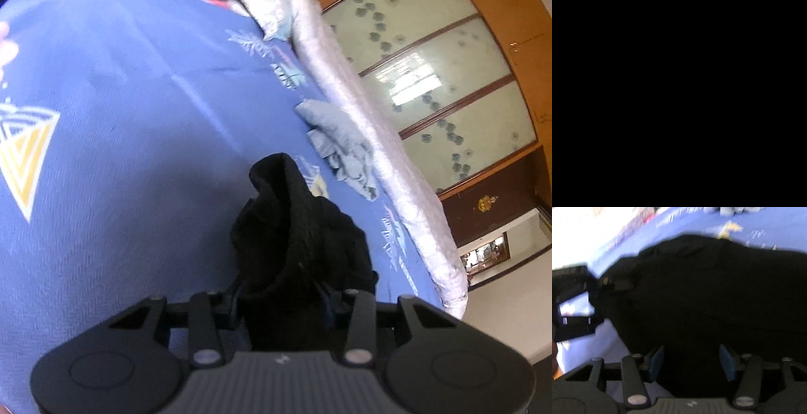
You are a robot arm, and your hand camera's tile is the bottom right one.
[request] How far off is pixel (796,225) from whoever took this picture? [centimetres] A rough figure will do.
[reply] 32 centimetres from the camera.
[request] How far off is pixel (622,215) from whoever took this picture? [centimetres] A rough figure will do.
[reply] 60 centimetres from the camera.
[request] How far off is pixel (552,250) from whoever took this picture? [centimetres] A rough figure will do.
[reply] 47 centimetres from the camera.
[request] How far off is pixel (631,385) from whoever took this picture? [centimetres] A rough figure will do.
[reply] 7 centimetres from the camera.
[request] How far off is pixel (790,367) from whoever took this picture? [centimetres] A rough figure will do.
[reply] 8 centimetres from the camera.
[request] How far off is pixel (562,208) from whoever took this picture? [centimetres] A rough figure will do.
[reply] 44 centimetres from the camera.
